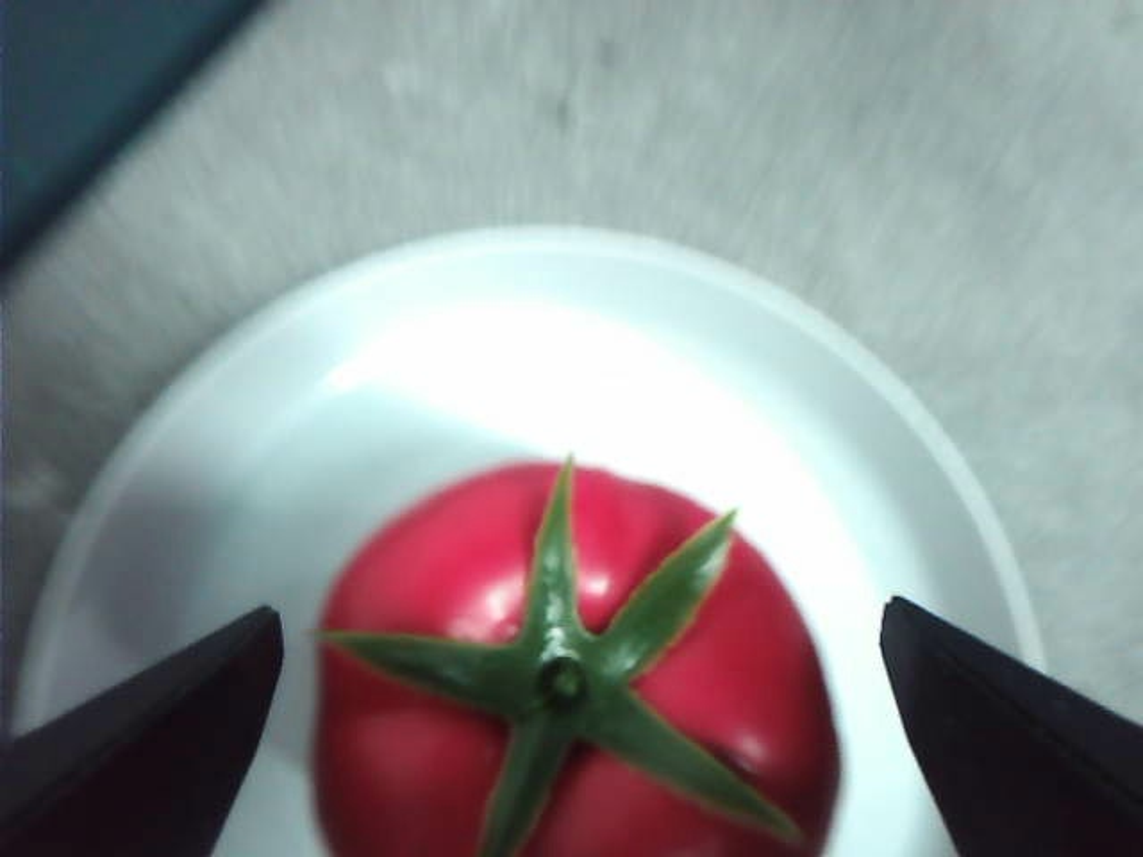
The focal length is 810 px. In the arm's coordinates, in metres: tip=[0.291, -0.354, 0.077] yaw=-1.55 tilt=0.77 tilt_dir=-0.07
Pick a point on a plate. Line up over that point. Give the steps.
Plate: pixel (215, 465)
Where the gripper would land: (591, 624)
Error right in the image ≈ -0.072 m
Error up in the image ≈ 0.037 m
Image right, in the arm's axes = (cos(yaw), sin(yaw)) = (cos(-1.55), sin(-1.55)) = (0.021, -1.000)
Image up, in the arm's axes = (-sin(yaw), cos(yaw)) = (1.000, 0.021)
Move = error right * image right + error up * image up = -0.072 * (0.021, -1.000) + 0.037 * (1.000, 0.021) = (0.035, 0.073) m
New position = tip + move = (0.291, -0.354) + (0.035, 0.073) = (0.326, -0.281) m
Distance to move = sqrt(0.035^2 + 0.073^2) = 0.081 m
Lined up before the move (within 0.02 m)? 0.081 >= 0.02, so no
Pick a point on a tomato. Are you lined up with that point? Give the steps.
Tomato: pixel (572, 697)
Where the gripper would land: (591, 624)
Error right in the image ≈ -0.004 m
Error up in the image ≈ -0.013 m
Image right, in the arm's axes = (cos(yaw), sin(yaw)) = (cos(-1.55), sin(-1.55)) = (0.021, -1.000)
Image up, in the arm's axes = (-sin(yaw), cos(yaw)) = (1.000, 0.021)
Move = error right * image right + error up * image up = -0.004 * (0.021, -1.000) + (-0.013) * (1.000, 0.021) = (-0.013, 0.004) m
New position = tip + move = (0.291, -0.354) + (-0.013, 0.004) = (0.278, -0.350) m
Distance to move = sqrt((-0.013)^2 + 0.004^2) = 0.014 m
Lined up (within 0.02 m)? 0.014 < 0.02, so yes
